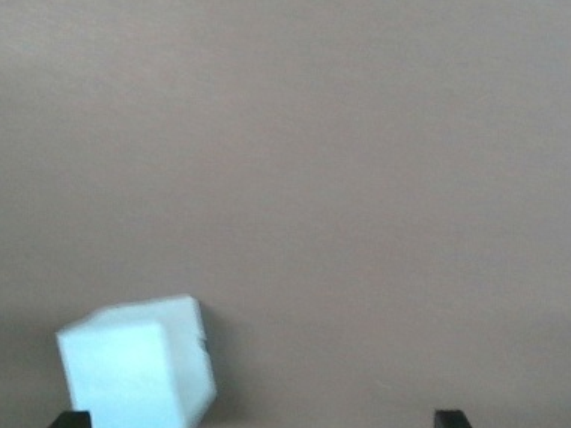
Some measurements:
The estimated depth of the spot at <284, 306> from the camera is 13.8 in.
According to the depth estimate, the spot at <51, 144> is 14.1 in from the camera.
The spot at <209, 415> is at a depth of 14.2 in.
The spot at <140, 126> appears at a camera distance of 13.8 in.
